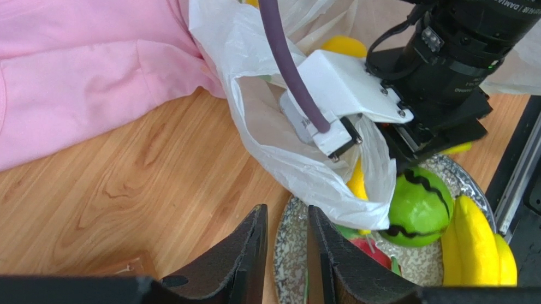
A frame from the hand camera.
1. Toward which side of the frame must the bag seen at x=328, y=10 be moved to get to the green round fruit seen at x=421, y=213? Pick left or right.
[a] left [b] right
b
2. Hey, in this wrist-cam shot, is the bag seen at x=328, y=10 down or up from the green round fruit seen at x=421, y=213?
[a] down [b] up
b
